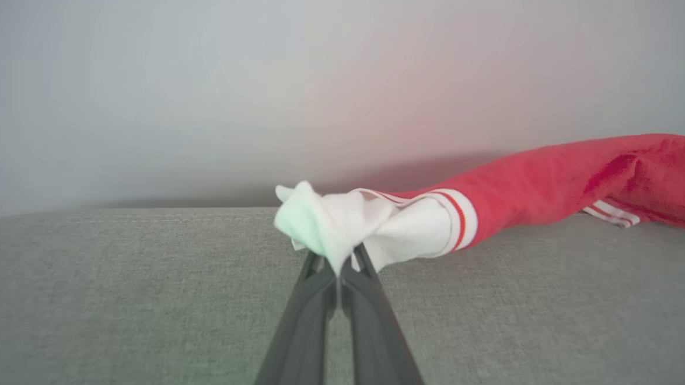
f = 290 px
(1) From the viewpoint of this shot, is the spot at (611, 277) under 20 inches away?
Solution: Yes
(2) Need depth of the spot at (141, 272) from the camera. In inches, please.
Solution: 6.2
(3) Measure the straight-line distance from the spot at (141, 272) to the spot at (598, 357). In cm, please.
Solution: 26.3
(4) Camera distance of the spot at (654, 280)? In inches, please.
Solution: 7.5
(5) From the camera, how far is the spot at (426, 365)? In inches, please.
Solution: 5.7
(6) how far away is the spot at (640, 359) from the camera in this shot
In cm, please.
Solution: 15.7
